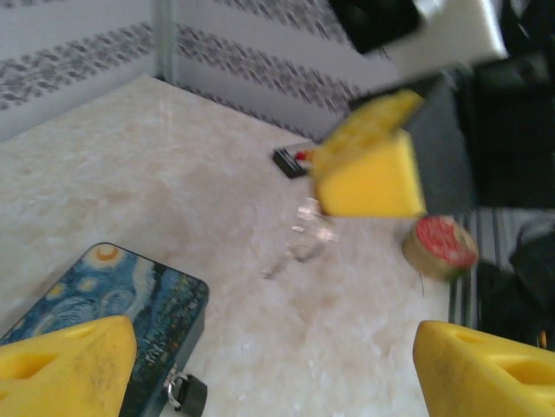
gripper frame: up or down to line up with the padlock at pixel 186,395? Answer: Go down.
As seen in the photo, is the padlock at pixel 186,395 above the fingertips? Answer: No.
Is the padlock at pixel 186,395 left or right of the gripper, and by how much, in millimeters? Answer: Best guess: 77 millimeters to the left.
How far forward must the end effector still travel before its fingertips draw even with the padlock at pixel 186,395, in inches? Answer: Still 5.0 inches.
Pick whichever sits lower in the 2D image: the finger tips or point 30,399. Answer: Point 30,399 is lower in the 2D image.
